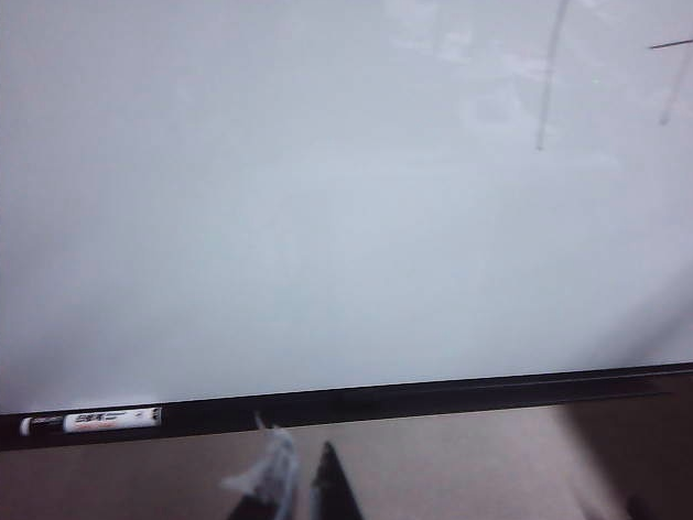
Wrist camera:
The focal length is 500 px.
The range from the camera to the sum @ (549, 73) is 35.2 centimetres.
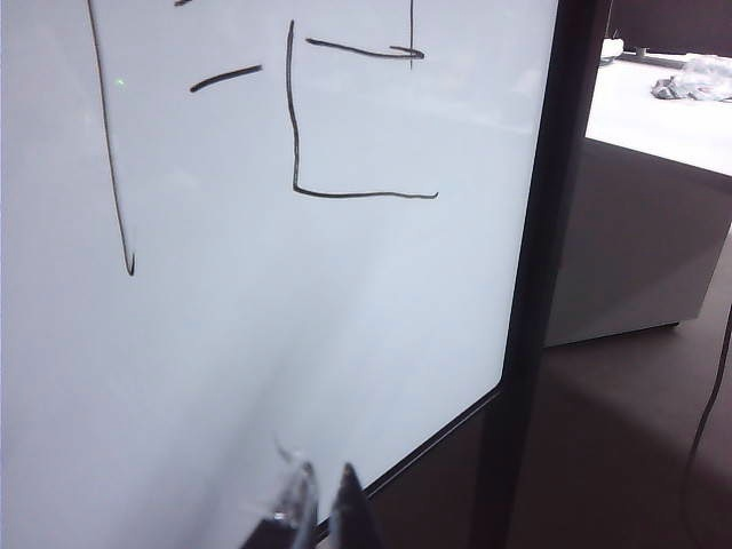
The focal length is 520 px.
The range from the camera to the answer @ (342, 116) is 23.8 centimetres.
